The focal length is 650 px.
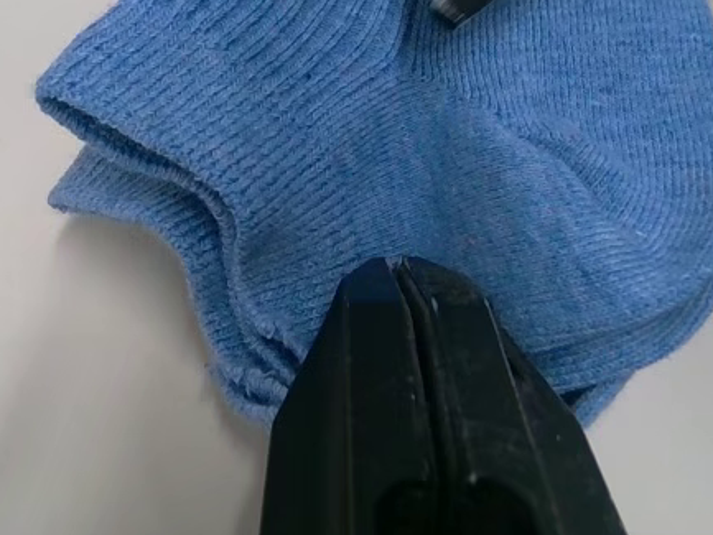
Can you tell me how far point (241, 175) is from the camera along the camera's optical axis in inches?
3.42

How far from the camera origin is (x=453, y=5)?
0.310 feet

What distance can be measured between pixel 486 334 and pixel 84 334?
5.8 cm

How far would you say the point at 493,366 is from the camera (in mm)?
70

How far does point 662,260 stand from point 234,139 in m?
0.06

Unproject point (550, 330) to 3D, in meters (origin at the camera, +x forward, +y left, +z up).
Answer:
(0.086, -0.025, -0.008)

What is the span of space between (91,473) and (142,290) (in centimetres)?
2.6

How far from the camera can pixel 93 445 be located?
0.09m

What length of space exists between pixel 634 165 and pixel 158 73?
0.07 m

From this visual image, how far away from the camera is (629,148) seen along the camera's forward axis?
0.10 m

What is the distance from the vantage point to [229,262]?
0.09 meters

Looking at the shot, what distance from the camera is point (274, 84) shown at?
0.309 feet

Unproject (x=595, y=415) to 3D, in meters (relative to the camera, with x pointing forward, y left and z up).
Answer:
(0.091, -0.032, -0.020)

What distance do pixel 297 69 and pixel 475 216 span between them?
0.04 m

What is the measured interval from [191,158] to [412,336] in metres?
0.04

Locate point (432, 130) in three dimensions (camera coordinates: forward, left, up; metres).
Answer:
(0.103, -0.012, 0.022)

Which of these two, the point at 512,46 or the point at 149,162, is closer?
the point at 149,162

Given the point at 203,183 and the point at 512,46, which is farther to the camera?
the point at 512,46

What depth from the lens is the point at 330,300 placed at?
93 millimetres

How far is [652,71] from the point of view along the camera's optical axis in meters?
0.11
